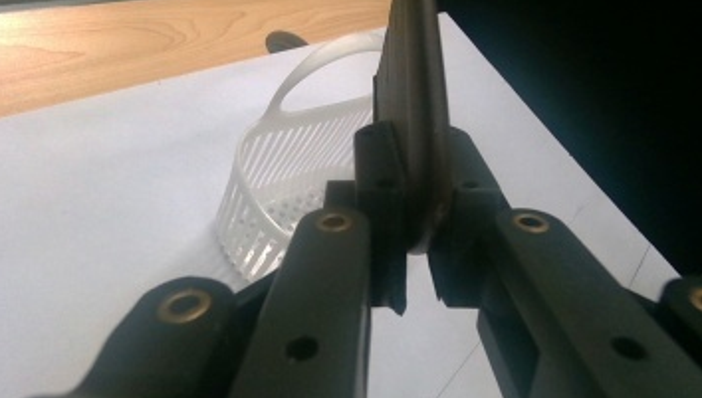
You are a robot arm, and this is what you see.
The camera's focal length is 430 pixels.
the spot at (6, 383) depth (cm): 20.7
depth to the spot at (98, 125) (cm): 28.7
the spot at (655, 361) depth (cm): 4.9
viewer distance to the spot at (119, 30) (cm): 35.6
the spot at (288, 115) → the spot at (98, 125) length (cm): 14.1
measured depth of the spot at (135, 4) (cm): 37.7
